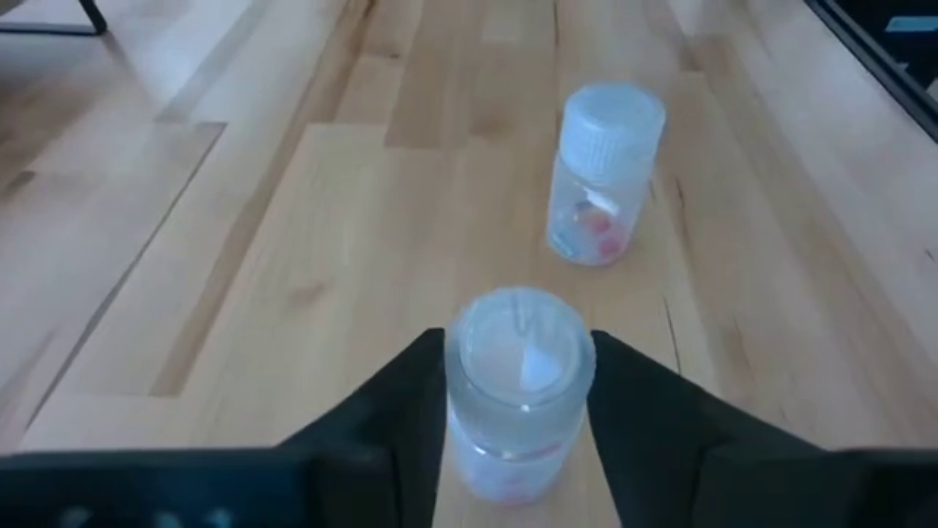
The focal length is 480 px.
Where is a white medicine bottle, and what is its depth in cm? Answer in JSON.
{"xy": [613, 115], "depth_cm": 17.1}
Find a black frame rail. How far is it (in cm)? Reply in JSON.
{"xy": [27, 28], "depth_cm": 36.2}
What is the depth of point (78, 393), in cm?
17.8
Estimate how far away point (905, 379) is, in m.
0.182
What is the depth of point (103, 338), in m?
0.194
